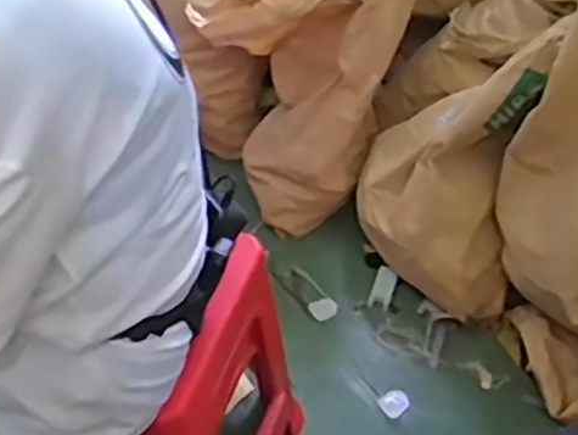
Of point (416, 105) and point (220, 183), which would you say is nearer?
point (220, 183)

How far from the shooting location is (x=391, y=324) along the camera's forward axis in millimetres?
1555

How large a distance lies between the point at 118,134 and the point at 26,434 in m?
0.33

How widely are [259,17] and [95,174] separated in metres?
0.92

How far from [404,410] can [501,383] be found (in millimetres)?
189

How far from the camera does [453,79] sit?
5.260ft

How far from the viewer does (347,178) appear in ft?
5.29

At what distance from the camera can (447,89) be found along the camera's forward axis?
5.324 ft

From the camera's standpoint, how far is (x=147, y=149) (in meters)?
0.66

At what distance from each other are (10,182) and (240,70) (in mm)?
1176

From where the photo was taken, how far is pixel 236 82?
1722 millimetres

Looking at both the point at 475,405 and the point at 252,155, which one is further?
the point at 252,155

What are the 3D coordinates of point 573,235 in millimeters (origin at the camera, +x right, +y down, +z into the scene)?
(448, 29, 1287)

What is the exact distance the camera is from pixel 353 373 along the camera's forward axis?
1.50 m

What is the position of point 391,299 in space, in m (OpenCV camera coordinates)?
(0.198, 0.157, 1.583)

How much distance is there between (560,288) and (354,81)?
1.759ft

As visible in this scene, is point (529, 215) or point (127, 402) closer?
point (127, 402)

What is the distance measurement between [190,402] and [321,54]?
36.79 inches

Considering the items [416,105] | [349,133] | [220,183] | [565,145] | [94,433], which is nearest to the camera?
[94,433]

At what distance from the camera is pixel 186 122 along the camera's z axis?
705mm

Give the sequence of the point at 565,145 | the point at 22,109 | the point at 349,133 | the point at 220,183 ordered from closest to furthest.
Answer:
the point at 22,109 < the point at 220,183 < the point at 565,145 < the point at 349,133

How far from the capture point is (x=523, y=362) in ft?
4.96

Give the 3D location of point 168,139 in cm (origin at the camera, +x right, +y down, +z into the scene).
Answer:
(-9.9, -6.4, 67.3)
